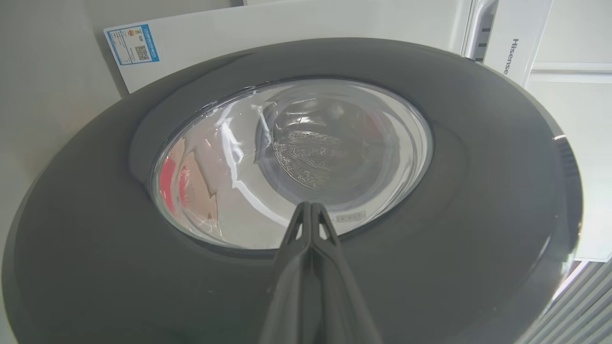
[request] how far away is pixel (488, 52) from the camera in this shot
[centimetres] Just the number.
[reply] 37
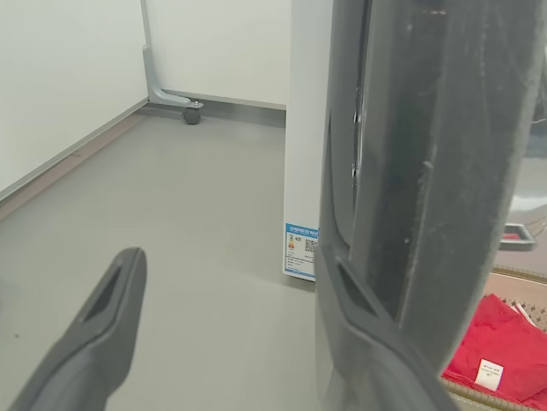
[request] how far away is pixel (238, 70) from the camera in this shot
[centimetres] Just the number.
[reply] 134
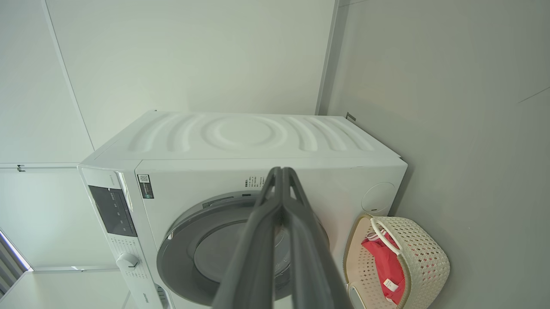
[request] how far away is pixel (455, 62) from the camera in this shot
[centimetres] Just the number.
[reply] 47
